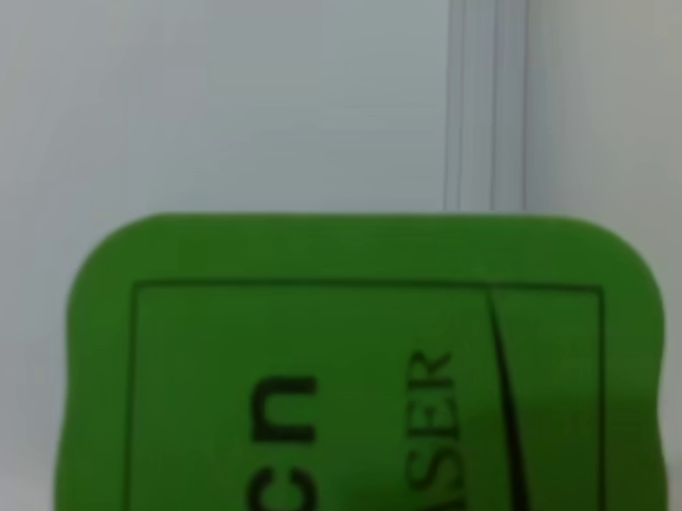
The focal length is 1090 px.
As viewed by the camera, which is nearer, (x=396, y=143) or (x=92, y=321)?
(x=92, y=321)

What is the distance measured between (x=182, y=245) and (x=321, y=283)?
0.042 ft

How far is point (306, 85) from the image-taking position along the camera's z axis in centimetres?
26.8

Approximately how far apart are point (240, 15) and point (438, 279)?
0.612 feet

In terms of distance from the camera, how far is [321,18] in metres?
0.27

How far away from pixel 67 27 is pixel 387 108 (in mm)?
81

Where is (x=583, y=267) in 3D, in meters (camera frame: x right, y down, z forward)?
(0.022, 0.001, 0.098)

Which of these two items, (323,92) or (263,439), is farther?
(323,92)

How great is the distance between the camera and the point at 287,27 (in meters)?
0.27

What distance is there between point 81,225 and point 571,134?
120 millimetres

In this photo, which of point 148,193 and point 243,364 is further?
point 148,193

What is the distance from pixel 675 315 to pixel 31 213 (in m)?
0.16

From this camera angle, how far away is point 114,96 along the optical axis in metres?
0.27

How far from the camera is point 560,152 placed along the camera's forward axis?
26.7 cm

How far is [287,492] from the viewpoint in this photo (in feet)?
0.32

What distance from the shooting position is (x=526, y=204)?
26.5cm

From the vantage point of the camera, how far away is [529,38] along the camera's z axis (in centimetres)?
26.8

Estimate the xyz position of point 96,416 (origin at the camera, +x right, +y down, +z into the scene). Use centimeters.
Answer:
(-2.2, 1.4, 9.7)

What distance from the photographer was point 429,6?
27.0cm

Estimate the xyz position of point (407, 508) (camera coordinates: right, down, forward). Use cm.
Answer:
(0.6, 2.2, 9.6)
